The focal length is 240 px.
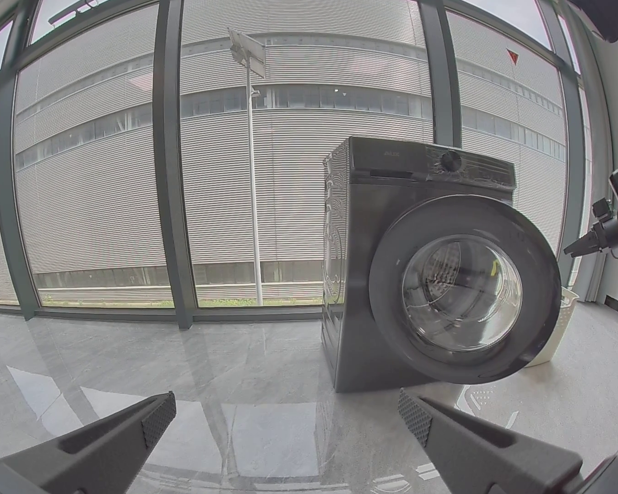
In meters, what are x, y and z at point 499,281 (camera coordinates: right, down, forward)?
(0.675, 0.100, 0.719)

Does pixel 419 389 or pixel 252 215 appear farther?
pixel 252 215

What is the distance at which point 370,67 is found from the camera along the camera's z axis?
1140 millimetres

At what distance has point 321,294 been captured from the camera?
139.2 cm

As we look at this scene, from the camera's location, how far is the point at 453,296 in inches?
28.68

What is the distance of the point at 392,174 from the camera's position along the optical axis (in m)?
0.603

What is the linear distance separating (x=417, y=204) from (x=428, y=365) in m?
0.439

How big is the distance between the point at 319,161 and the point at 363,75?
54.8 cm

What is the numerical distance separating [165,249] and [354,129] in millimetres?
1153

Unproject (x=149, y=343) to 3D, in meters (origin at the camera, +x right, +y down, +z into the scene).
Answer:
(-0.822, 0.489, 0.998)

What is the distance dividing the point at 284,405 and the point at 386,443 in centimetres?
36.0

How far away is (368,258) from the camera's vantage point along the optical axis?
2.141 feet

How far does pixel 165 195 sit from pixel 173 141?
0.948 feet

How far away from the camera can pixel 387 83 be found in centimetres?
117.2

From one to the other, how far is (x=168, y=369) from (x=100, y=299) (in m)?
0.920

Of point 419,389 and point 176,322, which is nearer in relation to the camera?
point 419,389

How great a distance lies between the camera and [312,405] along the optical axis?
28.16 inches

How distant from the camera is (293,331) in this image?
47.40 inches

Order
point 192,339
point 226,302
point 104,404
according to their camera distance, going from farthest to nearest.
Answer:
point 226,302
point 192,339
point 104,404

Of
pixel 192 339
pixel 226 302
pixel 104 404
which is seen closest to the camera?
pixel 104 404

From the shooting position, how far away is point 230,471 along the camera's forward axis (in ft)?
1.471

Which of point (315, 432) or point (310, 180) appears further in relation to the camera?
point (310, 180)

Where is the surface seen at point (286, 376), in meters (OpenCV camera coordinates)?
(-0.081, 0.516, 0.859)
